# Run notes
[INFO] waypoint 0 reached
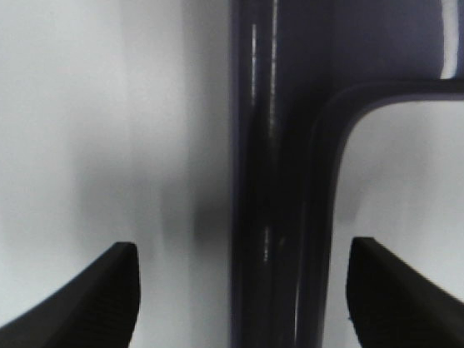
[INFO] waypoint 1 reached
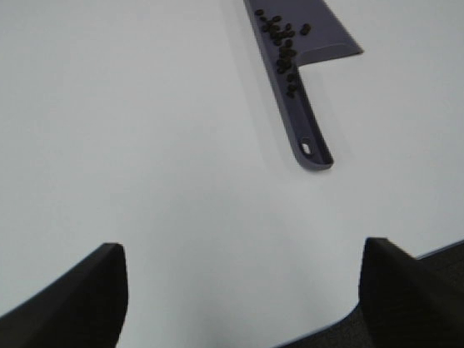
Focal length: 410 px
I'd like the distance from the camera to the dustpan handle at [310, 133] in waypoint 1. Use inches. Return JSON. {"answer_in": 15.6}
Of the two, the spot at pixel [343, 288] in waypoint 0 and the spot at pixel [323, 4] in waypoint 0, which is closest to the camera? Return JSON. {"answer": "spot at pixel [323, 4] in waypoint 0"}
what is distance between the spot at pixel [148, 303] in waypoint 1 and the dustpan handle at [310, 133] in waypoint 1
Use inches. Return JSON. {"answer_in": 8.3}
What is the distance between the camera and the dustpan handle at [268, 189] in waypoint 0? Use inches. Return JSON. {"answer_in": 5.3}
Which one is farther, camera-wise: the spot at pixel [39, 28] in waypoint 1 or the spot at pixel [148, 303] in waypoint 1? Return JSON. {"answer": "spot at pixel [39, 28] in waypoint 1"}
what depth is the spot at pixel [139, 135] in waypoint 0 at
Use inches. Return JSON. {"answer_in": 4.8}
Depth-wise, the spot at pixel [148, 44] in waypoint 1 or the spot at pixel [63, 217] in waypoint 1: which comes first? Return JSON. {"answer": "spot at pixel [63, 217] in waypoint 1"}
